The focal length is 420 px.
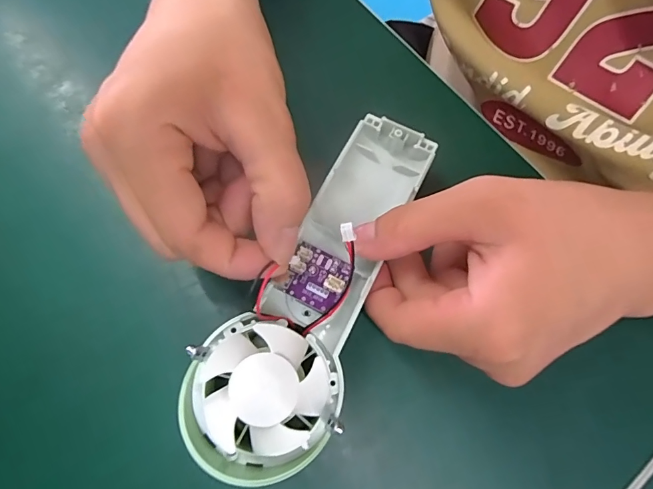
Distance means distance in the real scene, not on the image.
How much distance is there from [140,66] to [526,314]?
15.7 centimetres

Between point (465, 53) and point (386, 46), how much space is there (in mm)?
49

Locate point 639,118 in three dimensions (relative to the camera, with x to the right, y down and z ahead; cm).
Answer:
(16.5, -6.6, 22.0)

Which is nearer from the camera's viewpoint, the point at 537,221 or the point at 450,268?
the point at 537,221

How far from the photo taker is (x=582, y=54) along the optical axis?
226mm

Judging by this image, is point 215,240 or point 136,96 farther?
point 215,240

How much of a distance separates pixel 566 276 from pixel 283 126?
0.120 m

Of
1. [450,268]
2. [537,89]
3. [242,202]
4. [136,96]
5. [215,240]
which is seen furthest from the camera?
[537,89]

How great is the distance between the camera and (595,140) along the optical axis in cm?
22.0

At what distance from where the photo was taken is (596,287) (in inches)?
6.10

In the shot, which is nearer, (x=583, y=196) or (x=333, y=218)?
(x=583, y=196)

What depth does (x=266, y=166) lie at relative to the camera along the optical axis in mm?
159

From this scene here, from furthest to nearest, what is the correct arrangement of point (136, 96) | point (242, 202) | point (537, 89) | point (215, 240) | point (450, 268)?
point (537, 89) → point (450, 268) → point (242, 202) → point (215, 240) → point (136, 96)

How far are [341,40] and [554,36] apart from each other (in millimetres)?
119

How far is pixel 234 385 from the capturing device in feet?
0.507

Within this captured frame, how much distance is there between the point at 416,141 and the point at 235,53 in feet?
0.332

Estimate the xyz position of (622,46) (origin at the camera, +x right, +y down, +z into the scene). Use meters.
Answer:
(0.154, -0.103, 0.218)

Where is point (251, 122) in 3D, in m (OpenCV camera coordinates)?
(-0.028, -0.045, 0.158)

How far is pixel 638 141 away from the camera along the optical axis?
21.5 centimetres

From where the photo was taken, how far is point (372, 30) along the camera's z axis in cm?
26.2

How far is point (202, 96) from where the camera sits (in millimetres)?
150

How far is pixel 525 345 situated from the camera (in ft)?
0.477
